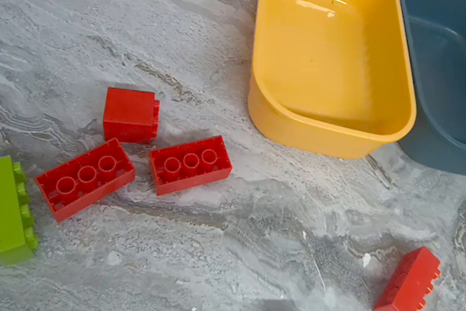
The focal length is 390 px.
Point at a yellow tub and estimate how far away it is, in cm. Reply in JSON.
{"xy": [333, 102], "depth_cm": 43.1}
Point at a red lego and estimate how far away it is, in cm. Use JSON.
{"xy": [399, 305], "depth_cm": 31.6}
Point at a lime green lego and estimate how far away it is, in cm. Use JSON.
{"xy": [13, 241], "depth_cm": 25.6}
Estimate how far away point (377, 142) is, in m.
0.352
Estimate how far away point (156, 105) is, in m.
0.343
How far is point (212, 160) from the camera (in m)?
0.346
